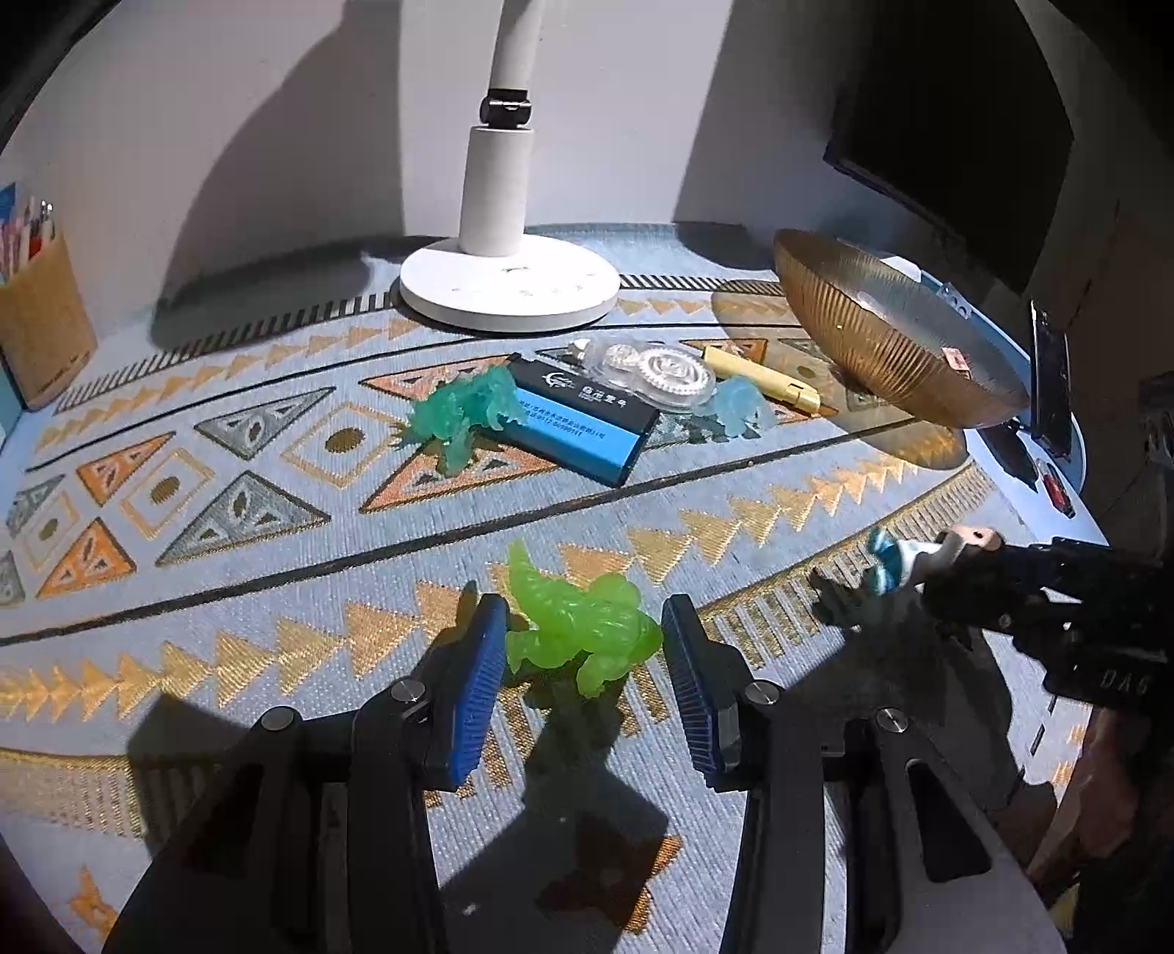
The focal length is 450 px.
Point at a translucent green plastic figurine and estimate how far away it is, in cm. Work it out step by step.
Position in the image: (601, 621)
Edge pixels: (520, 609), (653, 652)
Size in the image = √((653 - 520)² + (652 - 609)²) = 140 px
True size ≈ 3.9 cm
Distance = focal length × true size / size in the image = 450 × 3.9 / 140 = 12.5 cm
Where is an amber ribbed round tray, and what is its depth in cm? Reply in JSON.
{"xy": [886, 329], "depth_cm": 21.7}
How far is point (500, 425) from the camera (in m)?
0.19
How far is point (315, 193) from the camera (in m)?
0.26
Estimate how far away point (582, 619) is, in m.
0.12
